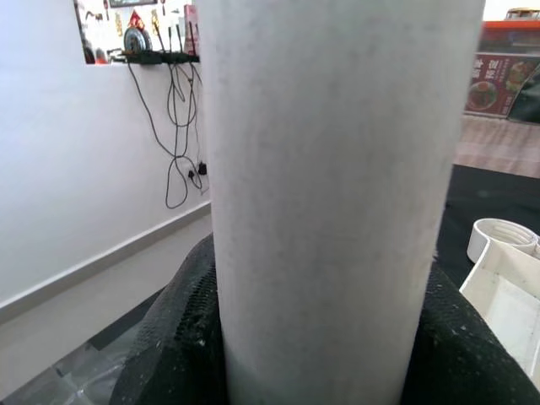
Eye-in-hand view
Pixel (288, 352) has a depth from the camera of 0.056 meters.
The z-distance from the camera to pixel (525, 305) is 0.316 meters.
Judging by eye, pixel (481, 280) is 0.332 meters from the camera.
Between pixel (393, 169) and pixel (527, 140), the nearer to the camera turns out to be pixel (393, 169).
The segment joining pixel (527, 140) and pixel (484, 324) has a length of 1.176 meters.
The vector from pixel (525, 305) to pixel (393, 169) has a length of 0.356 meters.
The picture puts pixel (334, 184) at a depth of 0.050 meters.
